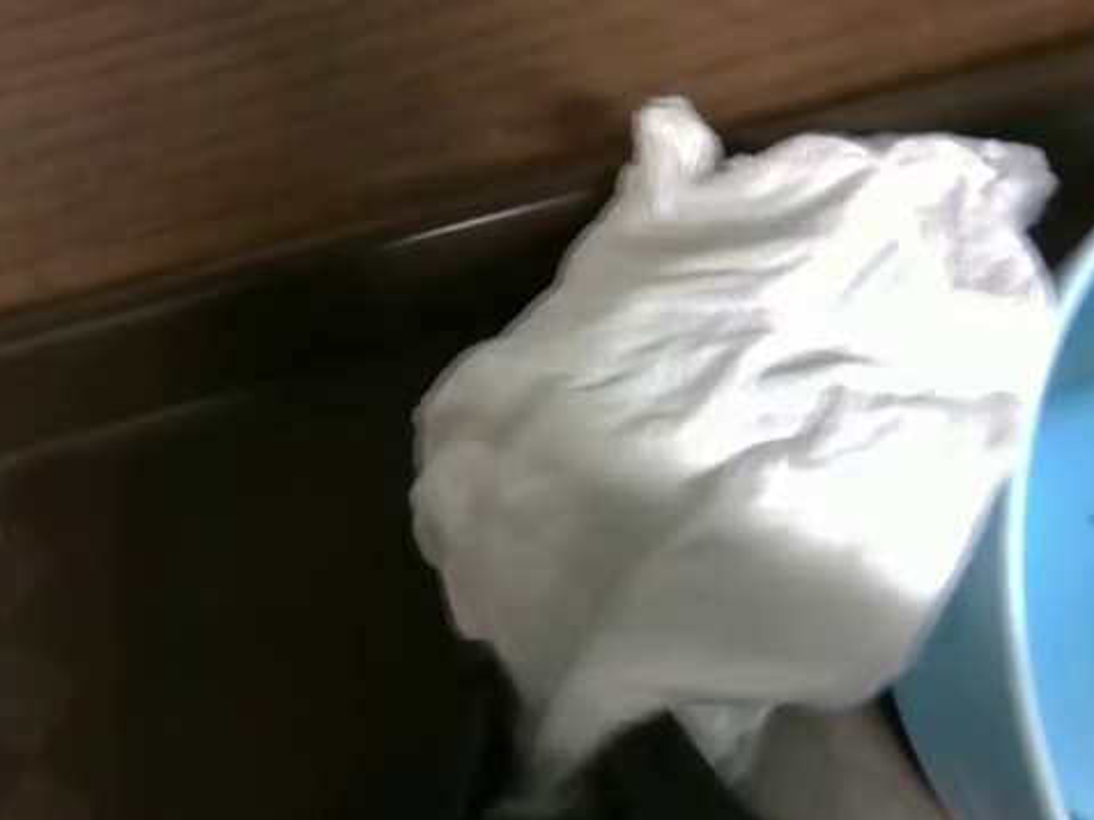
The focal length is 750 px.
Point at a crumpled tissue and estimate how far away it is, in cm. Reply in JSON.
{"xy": [718, 460], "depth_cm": 7.4}
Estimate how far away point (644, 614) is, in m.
0.073
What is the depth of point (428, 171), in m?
0.127
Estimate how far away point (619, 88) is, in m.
0.133
